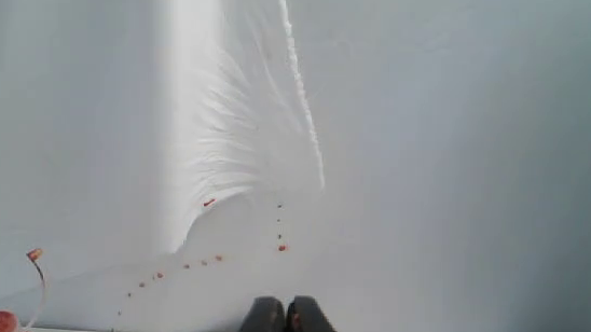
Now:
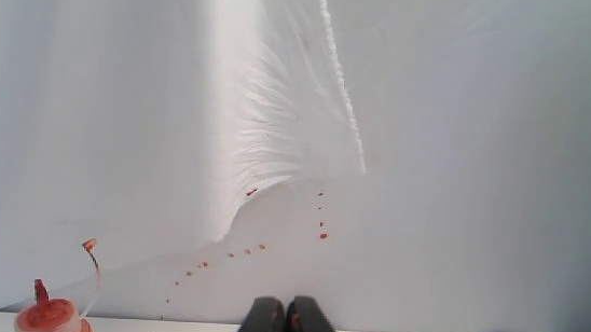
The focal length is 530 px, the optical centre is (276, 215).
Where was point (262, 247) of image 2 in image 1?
[219, 259]
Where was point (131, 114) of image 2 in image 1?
[84, 119]
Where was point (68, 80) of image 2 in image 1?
[18, 81]
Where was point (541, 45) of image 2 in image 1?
[496, 66]
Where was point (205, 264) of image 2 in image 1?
[159, 275]
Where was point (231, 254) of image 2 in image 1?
[186, 266]
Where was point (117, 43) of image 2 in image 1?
[71, 45]
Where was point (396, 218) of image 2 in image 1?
[354, 231]
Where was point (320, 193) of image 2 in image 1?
[279, 205]
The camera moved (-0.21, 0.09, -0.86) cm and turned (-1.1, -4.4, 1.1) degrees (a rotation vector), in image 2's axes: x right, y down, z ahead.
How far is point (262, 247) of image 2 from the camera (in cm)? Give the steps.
Match in image 1: (219, 259)
Lens distortion: small
With the camera's turn undone = (219, 259) rotated by (1.1, 4.4, -1.1) degrees = (261, 249)
Parallax in y = 249 - 247 = 2 px, too small to triangulate
Estimated depth: about 67.9 cm
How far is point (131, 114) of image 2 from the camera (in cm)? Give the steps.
Match in image 1: (84, 119)
Lens distortion: small
With the camera's turn undone = (84, 119) rotated by (1.1, 4.4, -1.1) degrees = (126, 114)
Parallax in x = 126 - 131 = -5 px, too small to triangulate
Estimated depth: about 59.8 cm
